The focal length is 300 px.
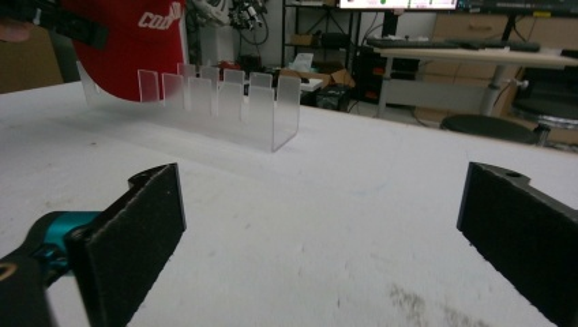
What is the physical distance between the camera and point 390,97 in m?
1.80

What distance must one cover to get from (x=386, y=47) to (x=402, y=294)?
134.3 cm

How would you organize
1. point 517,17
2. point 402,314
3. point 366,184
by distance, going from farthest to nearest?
point 517,17 > point 366,184 > point 402,314

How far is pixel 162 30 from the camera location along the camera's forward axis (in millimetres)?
332

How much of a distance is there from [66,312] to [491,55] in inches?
60.02

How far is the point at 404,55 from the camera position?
1290mm

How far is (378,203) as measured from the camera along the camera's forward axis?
23.4 centimetres

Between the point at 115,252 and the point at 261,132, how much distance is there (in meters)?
0.25

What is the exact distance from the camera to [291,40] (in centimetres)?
312.1

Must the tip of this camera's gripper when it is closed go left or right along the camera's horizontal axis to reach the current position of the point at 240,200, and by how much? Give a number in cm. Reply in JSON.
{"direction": "left", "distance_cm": 4.7}

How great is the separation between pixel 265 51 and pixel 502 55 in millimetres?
2560

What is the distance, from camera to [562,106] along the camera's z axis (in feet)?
4.33

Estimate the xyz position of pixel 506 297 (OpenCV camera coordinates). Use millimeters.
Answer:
(118, 73, 160)

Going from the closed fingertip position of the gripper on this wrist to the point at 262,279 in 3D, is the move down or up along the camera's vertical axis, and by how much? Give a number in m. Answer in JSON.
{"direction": "down", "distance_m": 0.059}

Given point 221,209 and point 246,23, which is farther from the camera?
point 246,23

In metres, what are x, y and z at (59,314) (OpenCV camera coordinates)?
(-0.111, 0.073, 0.143)

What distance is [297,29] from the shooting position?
322.0 cm

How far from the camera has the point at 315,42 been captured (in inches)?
118.24

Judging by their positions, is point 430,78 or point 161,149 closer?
point 161,149

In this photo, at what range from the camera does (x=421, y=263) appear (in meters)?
0.18

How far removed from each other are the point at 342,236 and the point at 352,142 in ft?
0.54

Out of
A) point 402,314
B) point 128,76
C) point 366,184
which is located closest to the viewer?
point 402,314

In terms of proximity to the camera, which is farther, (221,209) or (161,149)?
(161,149)

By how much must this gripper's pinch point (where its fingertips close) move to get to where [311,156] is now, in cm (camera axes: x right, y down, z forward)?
(1.4, -1.4, 19.4)

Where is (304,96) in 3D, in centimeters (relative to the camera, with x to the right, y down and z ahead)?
(8.9, -38.0, 168.1)

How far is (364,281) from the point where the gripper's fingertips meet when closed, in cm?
8.8

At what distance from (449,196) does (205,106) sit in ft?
0.84
